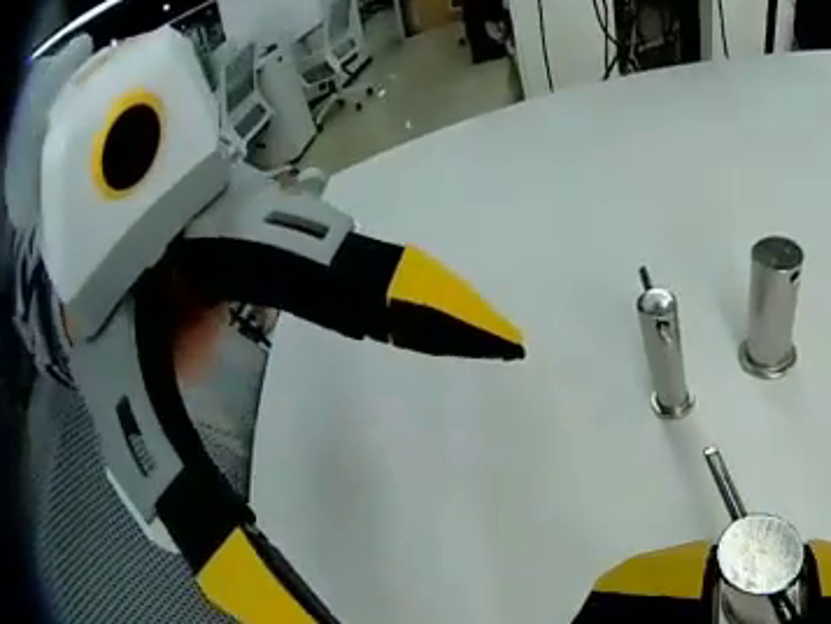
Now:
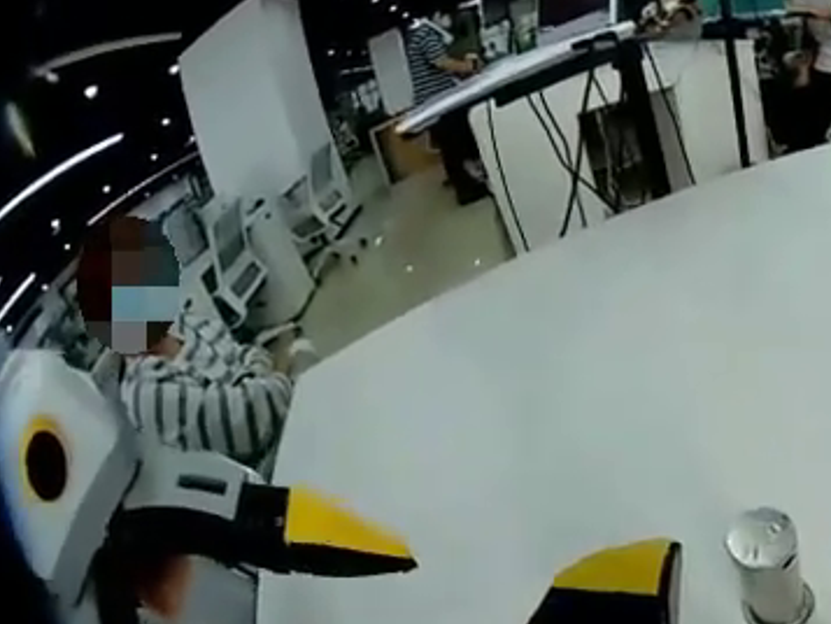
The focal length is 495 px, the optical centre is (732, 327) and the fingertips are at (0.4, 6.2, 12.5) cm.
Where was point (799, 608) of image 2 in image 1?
[784, 355]
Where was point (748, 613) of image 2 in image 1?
[742, 353]
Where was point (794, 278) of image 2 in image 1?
[811, 142]
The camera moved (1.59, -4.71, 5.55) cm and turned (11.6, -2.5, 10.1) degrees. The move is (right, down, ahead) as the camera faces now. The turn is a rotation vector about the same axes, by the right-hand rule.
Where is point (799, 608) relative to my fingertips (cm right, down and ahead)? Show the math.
In image 1: (784, 355)
Lens distortion: too large to triangulate
Depth ≈ 15.4 cm
Right of the camera ≈ 2.4 cm
Down from the camera ≈ 10.0 cm
From the fingertips = (right, down, depth) - fingertips = (2.4, 10.0, 15.4) - (0.4, 6.2, 12.5) = (2.0, 3.8, 2.9) cm
Between the fingers? no
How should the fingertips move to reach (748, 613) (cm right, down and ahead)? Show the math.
In image 1: (742, 353)
Lens distortion: too large to triangulate
Depth ≈ 15.9 cm
Right of the camera ≈ 0.6 cm
Down from the camera ≈ 10.4 cm
From the fingertips = (right, down, depth) - fingertips = (0.6, 10.4, 15.9) - (0.4, 6.2, 12.5) = (0.2, 4.2, 3.4) cm
Between the fingers? no
